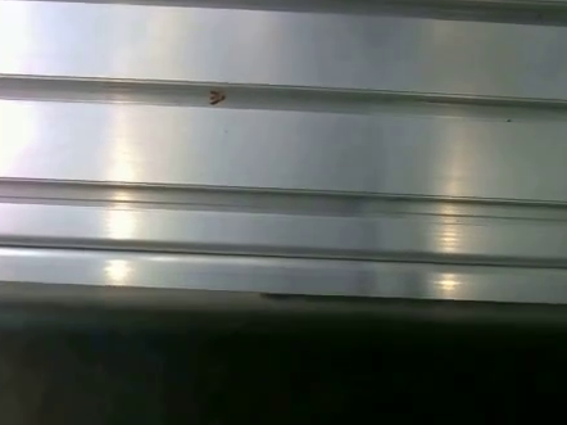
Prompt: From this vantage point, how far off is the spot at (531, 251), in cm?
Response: 20.2cm.

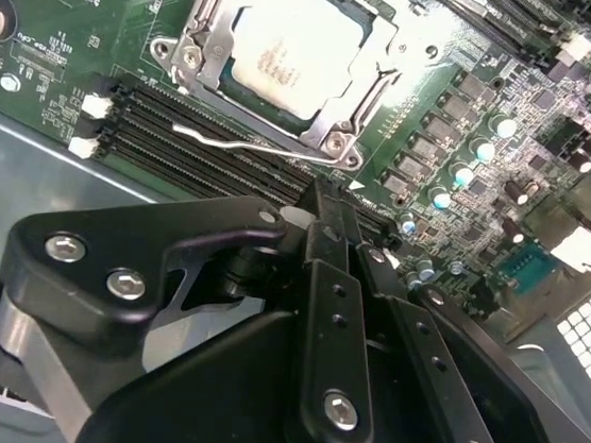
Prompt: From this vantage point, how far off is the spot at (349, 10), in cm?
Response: 15.8cm.

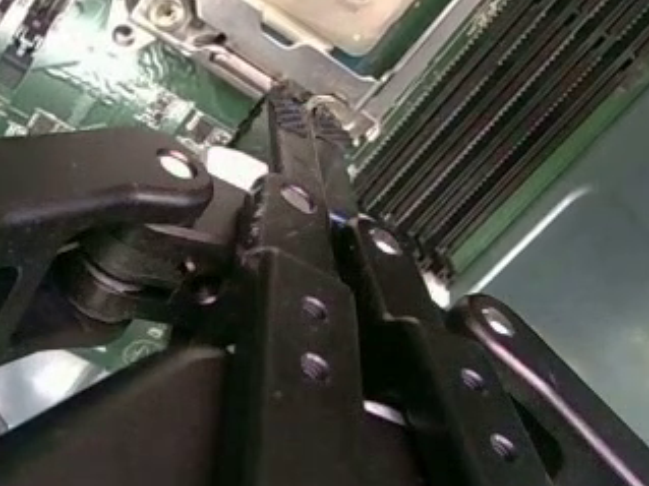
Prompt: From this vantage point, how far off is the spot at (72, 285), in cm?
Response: 10.5cm.

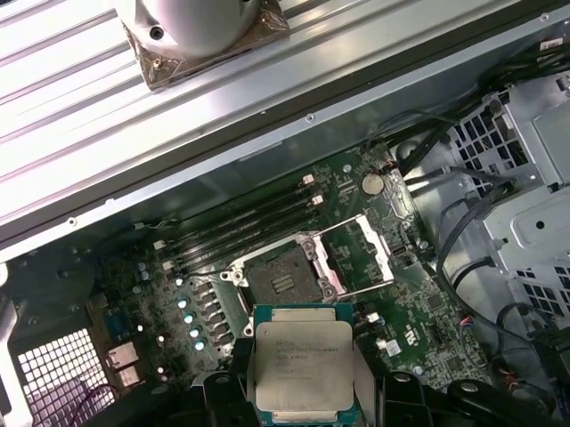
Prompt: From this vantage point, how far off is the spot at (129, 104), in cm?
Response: 37.1cm.

